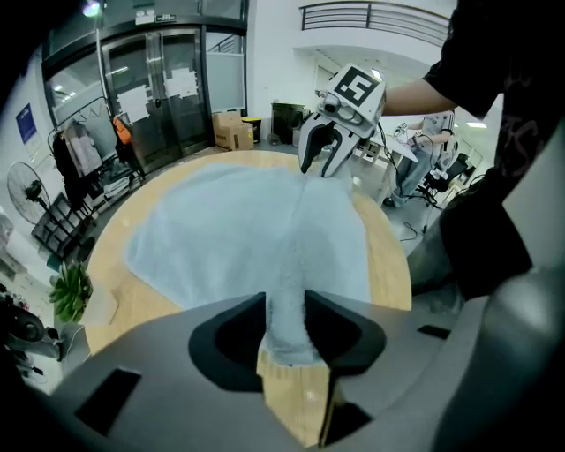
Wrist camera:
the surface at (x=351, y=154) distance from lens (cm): 20
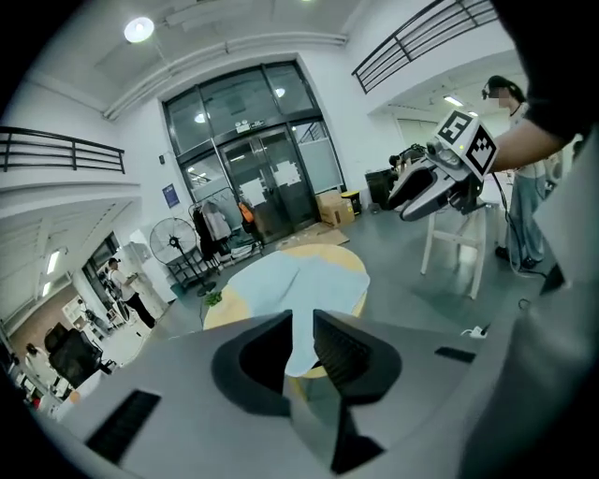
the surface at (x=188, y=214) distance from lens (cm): 237
